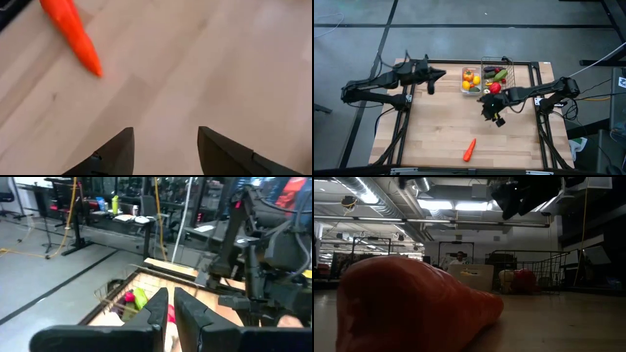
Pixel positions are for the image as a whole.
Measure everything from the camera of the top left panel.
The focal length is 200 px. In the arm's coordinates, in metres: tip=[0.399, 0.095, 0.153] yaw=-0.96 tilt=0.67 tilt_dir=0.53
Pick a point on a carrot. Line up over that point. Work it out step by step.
Carrot: pixel (70, 29)
Where the gripper would land: (144, 154)
Offset right in the image ≈ -0.101 m
Offset up in the image ≈ 0.160 m
Image right, in the arm's axes = (cos(yaw), sin(yaw)) = (cos(-0.96), sin(-0.96)) = (0.574, -0.819)
Image up, in the arm's axes = (-sin(yaw), cos(yaw)) = (0.819, 0.574)
Move = offset right × image right + offset up × image up = -0.101 × (0.574, -0.819) + 0.160 × (0.819, 0.574) = (0.073, 0.175) m
New position = tip + move = (0.399, 0.095) + (0.073, 0.175) = (0.472, 0.270) m
Length of the move = √(0.073² + 0.175²) = 0.190 m
Already lined up (within 0.02 m)? 0.190 ≥ 0.02, so no
